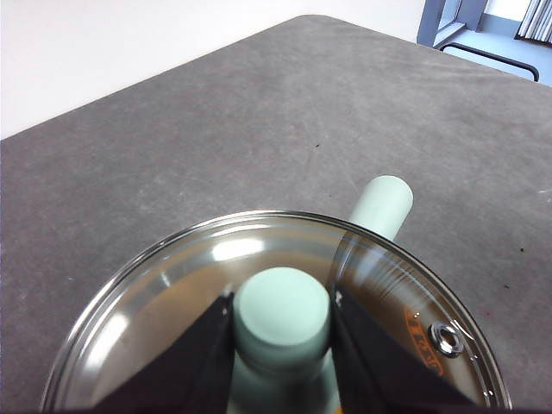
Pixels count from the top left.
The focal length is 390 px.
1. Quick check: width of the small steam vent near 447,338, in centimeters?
1.0 centimeters.
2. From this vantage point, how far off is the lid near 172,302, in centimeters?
16.8 centimeters.
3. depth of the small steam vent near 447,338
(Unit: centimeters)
15.5 centimeters.
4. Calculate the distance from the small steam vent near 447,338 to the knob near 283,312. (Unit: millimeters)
82 millimeters.
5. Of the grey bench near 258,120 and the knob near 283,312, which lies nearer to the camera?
The knob.
